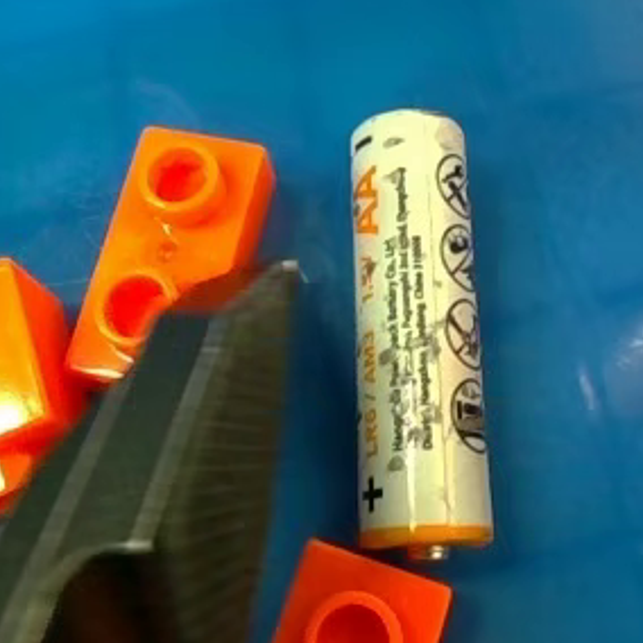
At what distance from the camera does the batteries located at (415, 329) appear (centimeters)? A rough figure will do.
Approximately 10 centimeters.
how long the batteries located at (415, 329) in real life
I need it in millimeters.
I'd say 53 millimeters.
